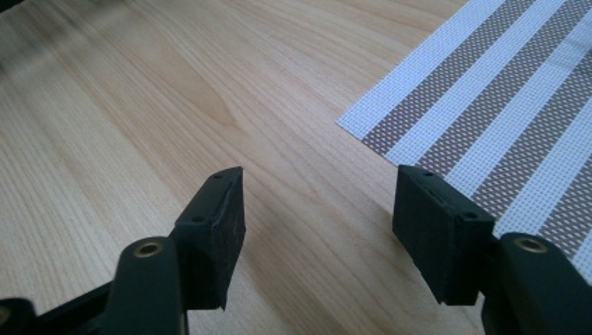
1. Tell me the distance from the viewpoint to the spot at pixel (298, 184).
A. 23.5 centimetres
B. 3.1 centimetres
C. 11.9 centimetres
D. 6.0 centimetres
C
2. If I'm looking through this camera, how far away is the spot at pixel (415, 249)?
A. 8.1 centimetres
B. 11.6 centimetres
A
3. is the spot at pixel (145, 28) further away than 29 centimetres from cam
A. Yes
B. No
B
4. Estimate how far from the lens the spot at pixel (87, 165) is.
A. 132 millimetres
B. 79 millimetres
A
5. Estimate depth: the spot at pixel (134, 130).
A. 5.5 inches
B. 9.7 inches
A
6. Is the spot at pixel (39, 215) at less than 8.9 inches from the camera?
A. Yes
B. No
A
